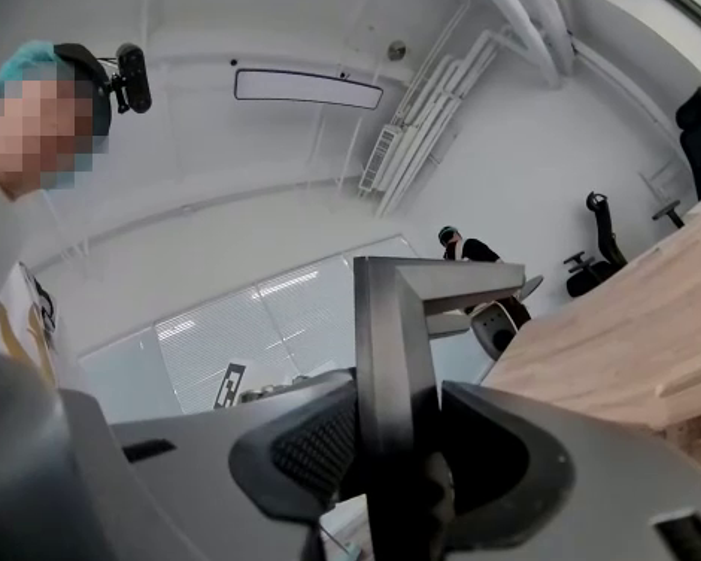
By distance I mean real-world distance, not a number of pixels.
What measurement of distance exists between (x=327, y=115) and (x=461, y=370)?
11.170 ft

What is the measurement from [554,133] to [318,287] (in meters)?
3.056

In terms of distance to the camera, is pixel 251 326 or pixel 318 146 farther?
pixel 318 146

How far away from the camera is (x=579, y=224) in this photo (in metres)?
1.501

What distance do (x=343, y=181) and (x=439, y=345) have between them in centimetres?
284.9

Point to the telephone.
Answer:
(391,382)

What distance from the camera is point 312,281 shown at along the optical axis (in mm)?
2608

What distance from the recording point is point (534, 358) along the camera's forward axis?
0.623 meters

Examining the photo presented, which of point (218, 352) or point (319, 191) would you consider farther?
point (319, 191)

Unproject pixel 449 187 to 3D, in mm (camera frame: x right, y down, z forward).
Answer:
(1304, -1274, 2700)

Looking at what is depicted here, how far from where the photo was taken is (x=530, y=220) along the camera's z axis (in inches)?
76.43

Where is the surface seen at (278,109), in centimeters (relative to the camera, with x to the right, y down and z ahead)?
(-80.8, -171.1, 198.2)

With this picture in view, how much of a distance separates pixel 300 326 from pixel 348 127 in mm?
2415

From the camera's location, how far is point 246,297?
2.312 m

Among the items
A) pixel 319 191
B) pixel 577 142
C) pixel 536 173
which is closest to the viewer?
pixel 577 142

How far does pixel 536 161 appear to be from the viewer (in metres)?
1.690

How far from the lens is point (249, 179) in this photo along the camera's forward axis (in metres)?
2.591

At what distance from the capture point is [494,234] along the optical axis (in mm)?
2360
